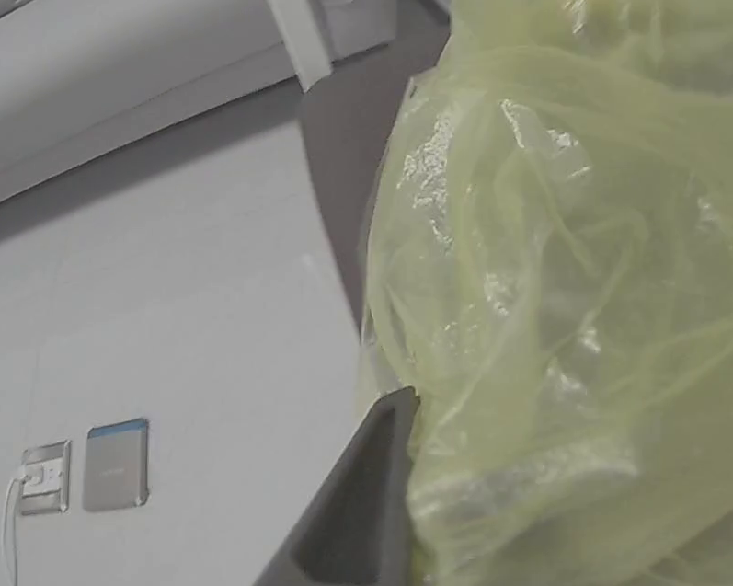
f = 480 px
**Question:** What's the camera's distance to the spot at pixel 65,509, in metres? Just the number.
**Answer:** 0.696

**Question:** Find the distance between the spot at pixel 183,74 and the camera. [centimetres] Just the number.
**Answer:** 85.9

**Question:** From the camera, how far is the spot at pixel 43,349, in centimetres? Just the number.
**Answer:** 88.5

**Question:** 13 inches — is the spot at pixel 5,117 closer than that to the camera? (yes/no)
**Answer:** no

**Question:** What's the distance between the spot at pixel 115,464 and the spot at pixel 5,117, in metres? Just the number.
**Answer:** 0.720

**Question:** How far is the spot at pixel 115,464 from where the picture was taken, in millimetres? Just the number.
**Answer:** 717

